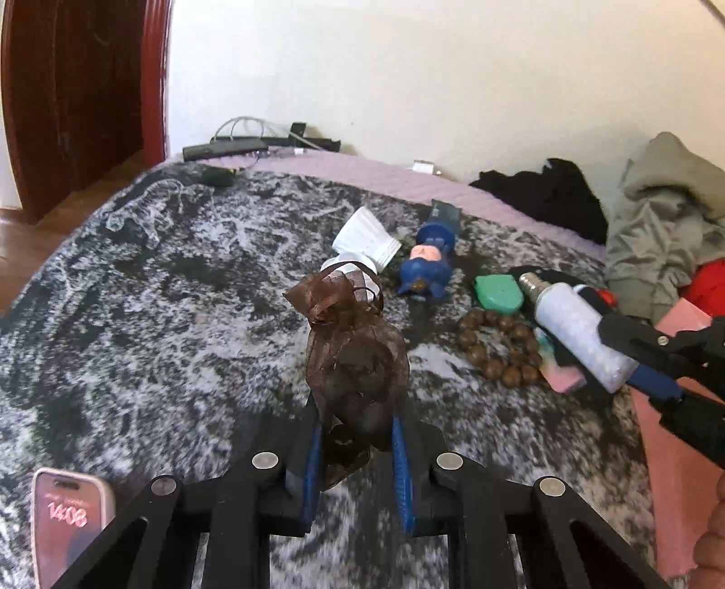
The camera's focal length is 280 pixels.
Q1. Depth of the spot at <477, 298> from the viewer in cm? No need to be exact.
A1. 33

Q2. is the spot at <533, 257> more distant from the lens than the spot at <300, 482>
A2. yes

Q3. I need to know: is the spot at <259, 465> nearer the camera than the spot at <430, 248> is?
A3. yes

